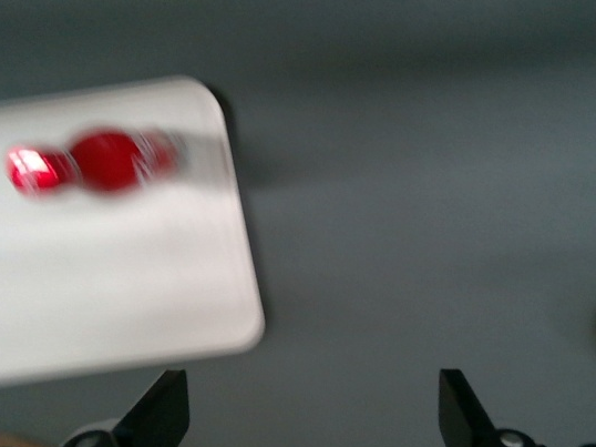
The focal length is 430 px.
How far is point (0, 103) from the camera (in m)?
0.387
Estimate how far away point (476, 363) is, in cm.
45.9
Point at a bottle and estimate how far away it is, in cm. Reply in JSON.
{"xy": [106, 159], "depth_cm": 28.3}
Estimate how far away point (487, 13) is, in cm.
38.3
